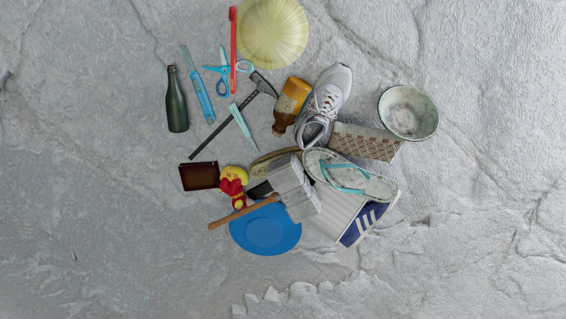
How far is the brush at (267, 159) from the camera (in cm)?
112.0
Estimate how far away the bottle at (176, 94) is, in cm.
105.7
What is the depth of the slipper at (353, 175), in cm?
105.6
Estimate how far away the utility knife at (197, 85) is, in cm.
105.7
